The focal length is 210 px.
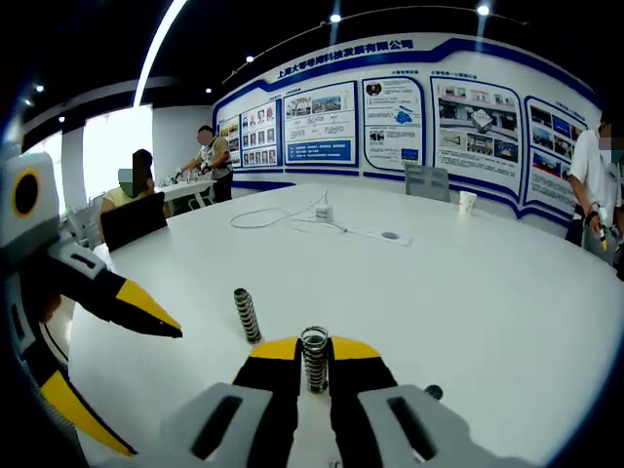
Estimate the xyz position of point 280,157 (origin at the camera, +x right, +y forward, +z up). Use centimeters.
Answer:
(-53.8, 291.6, 127.6)

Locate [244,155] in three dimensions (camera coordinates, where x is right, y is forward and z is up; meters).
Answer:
(-1.336, 3.444, 1.604)

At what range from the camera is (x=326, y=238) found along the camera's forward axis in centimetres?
41.7

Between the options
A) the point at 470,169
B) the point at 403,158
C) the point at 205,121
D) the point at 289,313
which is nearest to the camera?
the point at 289,313

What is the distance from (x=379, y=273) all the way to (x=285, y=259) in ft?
0.50

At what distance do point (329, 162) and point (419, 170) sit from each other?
1.20 metres

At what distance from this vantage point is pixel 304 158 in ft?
8.68

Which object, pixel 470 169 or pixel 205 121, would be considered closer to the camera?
pixel 470 169

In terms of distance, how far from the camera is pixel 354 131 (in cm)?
206.5

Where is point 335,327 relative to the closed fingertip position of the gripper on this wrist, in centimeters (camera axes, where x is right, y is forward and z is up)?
(1.7, 7.0, -2.6)

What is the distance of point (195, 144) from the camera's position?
367.7 cm

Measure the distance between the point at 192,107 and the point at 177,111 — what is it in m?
0.37

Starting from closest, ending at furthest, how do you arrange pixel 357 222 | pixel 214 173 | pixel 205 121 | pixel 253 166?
pixel 357 222 → pixel 214 173 → pixel 253 166 → pixel 205 121

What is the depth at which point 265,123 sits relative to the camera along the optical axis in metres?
2.85

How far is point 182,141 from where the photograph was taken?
11.178ft

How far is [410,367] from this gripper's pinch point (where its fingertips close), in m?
0.10

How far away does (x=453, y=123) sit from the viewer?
1370mm

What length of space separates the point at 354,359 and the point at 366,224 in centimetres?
43.6

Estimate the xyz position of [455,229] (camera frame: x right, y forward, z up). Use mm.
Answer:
(378, 461, 31)

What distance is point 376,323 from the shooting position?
19.8 centimetres

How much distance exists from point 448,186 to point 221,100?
454.9 cm

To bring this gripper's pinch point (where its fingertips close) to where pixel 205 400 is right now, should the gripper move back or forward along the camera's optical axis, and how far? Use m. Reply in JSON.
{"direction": "back", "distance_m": 0.081}

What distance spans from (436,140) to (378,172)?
2.425 feet

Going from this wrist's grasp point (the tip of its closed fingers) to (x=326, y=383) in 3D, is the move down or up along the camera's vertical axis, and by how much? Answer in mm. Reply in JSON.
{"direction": "down", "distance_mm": 46}

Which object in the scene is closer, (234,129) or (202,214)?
(202,214)

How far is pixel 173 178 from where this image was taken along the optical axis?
269.3 cm

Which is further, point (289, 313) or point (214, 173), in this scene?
point (214, 173)
